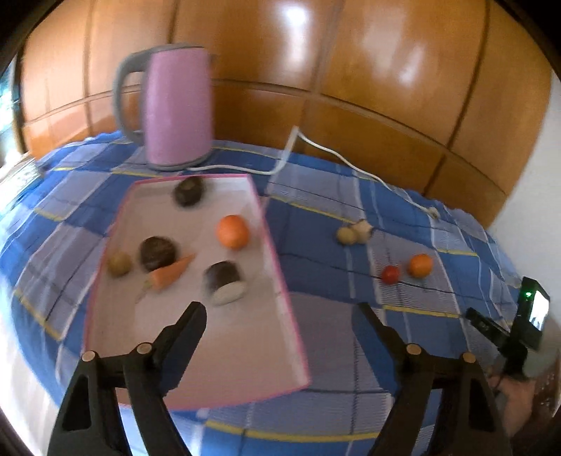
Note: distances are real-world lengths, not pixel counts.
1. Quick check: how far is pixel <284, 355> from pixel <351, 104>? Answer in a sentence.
The Euclidean distance from pixel <284, 355> to pixel <351, 104> measures 20.0 inches.
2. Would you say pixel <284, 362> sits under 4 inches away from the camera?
Nope
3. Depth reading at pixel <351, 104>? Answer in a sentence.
Pixel <351, 104> is at a depth of 15.9 inches.
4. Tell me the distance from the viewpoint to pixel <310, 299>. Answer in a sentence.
The camera sees pixel <310, 299> at a depth of 9.1 inches.
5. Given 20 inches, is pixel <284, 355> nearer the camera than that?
Yep
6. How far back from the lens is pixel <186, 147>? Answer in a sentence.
The camera sees pixel <186, 147> at a depth of 13.4 inches.
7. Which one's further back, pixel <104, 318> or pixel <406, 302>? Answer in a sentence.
Of pixel <104, 318> and pixel <406, 302>, the more remote from the camera is pixel <406, 302>.
